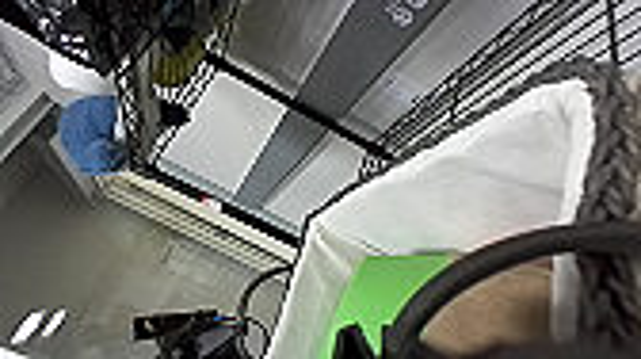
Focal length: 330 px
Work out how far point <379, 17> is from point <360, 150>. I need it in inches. 19 in.
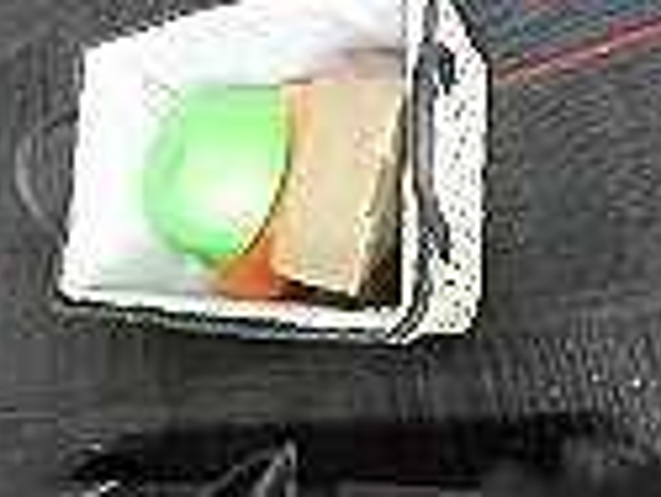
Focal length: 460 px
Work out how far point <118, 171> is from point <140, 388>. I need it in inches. 12 in.
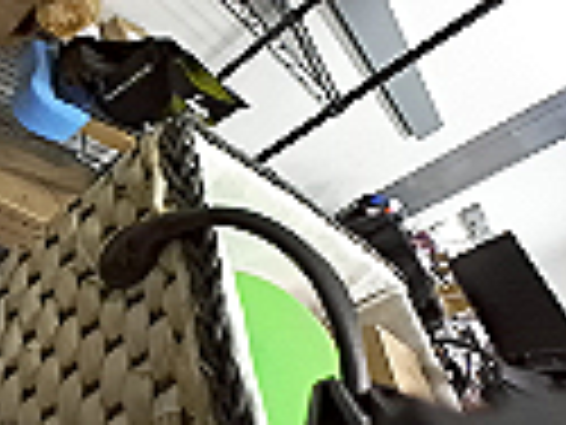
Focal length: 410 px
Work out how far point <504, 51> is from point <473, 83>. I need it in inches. 6 in.
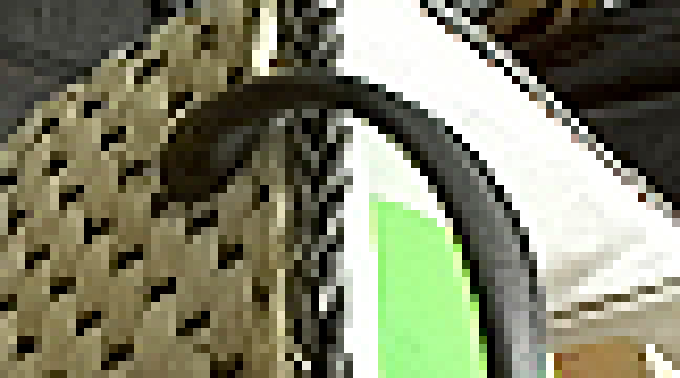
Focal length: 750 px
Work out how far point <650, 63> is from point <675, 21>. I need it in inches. 4 in.
